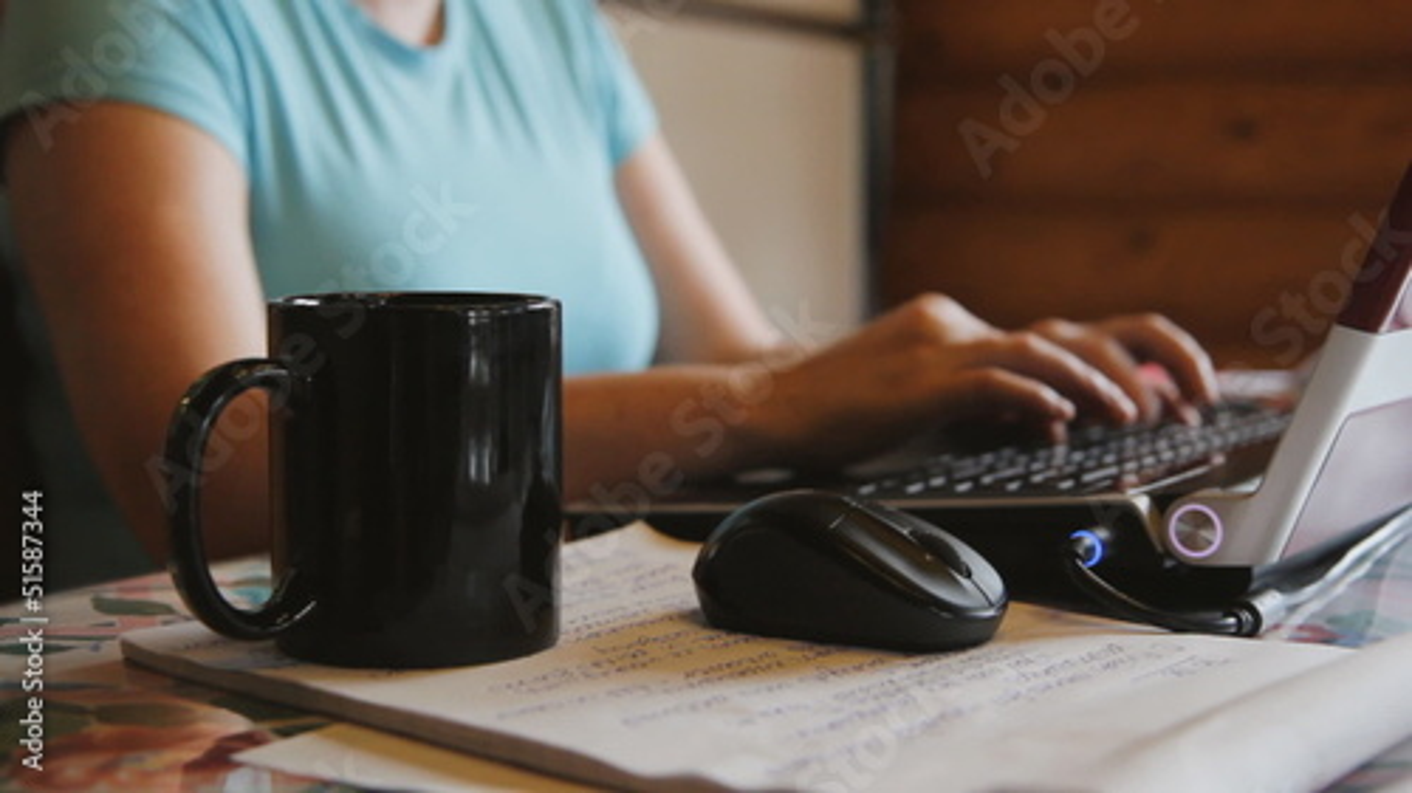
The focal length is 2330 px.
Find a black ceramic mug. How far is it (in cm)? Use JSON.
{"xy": [393, 478], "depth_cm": 61.7}
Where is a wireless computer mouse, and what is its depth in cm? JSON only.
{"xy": [845, 577], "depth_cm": 63.4}
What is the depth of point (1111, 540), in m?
0.692
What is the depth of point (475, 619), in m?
0.620
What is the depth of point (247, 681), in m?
0.615
